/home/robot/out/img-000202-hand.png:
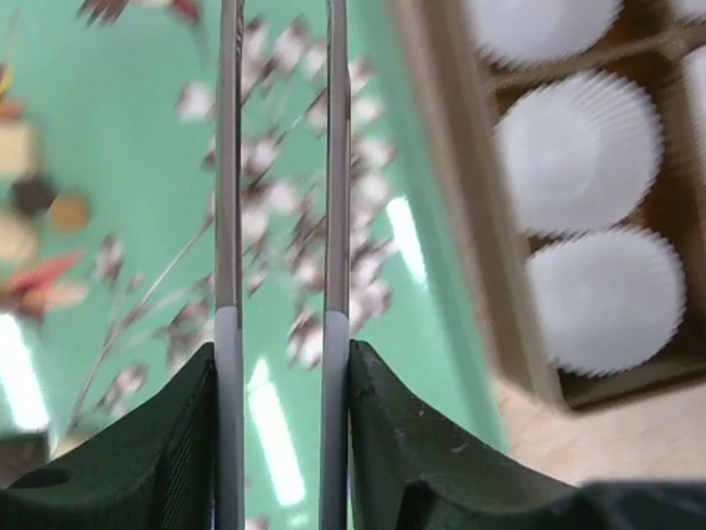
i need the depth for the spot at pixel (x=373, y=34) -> 325 mm
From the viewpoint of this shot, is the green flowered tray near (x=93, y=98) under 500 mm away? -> yes
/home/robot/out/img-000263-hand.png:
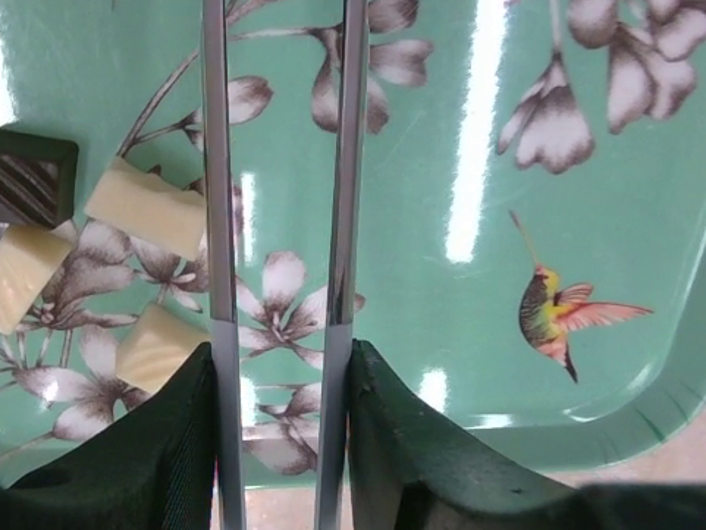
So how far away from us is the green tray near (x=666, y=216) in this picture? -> 235 mm
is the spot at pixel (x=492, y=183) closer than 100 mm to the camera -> no
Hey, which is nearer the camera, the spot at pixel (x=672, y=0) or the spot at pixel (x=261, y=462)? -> the spot at pixel (x=672, y=0)
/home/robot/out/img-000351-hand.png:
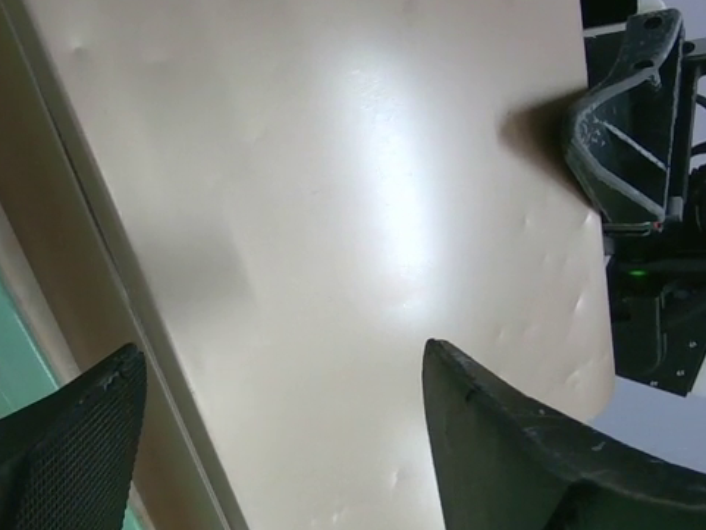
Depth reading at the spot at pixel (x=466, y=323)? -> 241 mm
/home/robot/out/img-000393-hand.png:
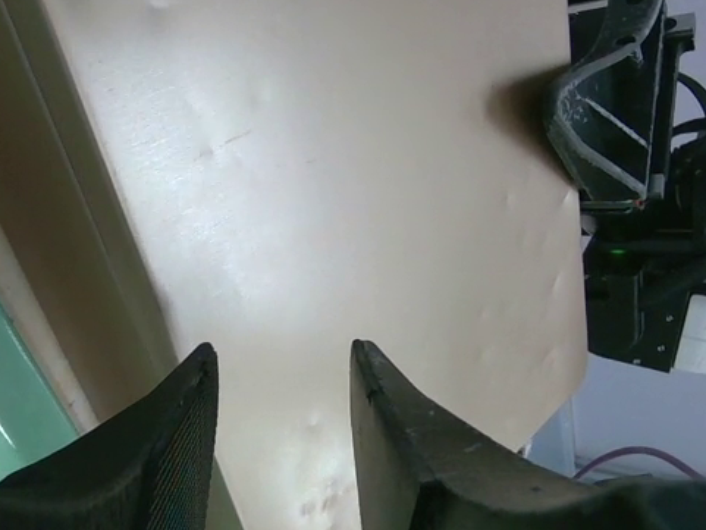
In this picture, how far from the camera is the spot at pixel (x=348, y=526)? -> 220 mm
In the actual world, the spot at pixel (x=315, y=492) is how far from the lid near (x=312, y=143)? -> 112 mm
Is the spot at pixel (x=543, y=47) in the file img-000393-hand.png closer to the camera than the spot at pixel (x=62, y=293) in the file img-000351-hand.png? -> no
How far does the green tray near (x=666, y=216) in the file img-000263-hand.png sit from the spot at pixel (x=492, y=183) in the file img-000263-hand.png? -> 67 mm
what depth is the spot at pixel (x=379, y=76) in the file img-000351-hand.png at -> 197 mm
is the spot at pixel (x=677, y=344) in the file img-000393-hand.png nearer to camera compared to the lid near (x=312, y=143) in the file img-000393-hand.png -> no
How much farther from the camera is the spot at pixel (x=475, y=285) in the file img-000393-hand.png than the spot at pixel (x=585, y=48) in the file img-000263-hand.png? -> 49 mm
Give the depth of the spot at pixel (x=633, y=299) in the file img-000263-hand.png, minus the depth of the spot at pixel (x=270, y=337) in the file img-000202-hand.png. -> -79 mm
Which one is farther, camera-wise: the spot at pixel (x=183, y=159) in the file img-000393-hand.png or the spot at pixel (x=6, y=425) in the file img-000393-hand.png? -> the spot at pixel (x=6, y=425) in the file img-000393-hand.png
